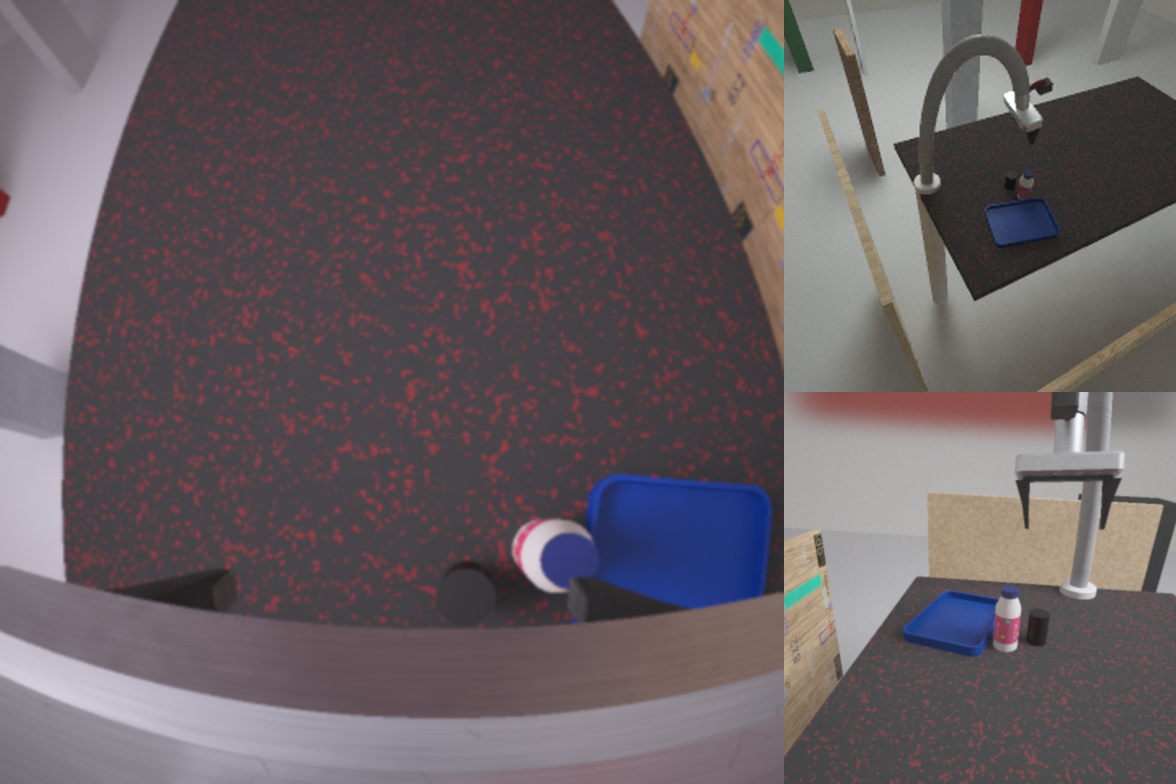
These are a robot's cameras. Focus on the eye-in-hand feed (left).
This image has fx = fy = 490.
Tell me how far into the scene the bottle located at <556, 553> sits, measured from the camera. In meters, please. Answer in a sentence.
The bottle located at <556, 553> has a depth from the camera of 0.232 meters.

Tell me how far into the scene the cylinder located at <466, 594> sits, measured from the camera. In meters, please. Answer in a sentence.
The cylinder located at <466, 594> has a depth from the camera of 0.283 meters.

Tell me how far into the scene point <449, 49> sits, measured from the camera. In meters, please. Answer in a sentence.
Point <449, 49> has a depth from the camera of 0.481 meters.

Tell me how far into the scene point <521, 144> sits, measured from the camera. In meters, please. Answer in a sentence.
Point <521, 144> has a depth from the camera of 0.428 meters.

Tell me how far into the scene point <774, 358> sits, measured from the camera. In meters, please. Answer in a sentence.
Point <774, 358> has a depth from the camera of 0.336 meters.

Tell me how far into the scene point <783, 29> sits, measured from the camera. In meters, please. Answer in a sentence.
Point <783, 29> has a depth from the camera of 0.407 meters.

